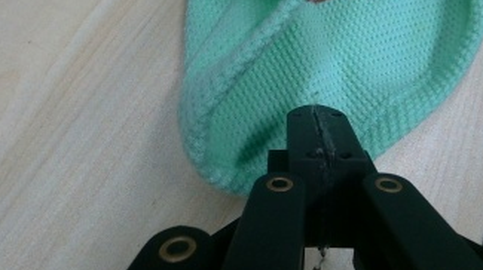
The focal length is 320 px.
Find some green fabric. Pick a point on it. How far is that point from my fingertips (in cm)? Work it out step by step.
Where the fingertips would meet: pixel (312, 134), depth ≈ 11.4 cm
Green fabric: pixel (360, 46), depth ≈ 10.9 cm
Ahead = object depth − fingertip depth = 10.9 − 11.4 = -0.5 cm
Right of the fingertips ≈ 1.6 cm
Down from the fingertips ≈ -3.0 cm
Distance = √(ahead² + right² + down²) = √((-0.5)² + 1.6² + (-3.0)²) = 3.4 cm
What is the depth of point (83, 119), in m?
0.109
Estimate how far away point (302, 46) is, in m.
0.101
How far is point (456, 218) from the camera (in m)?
0.115
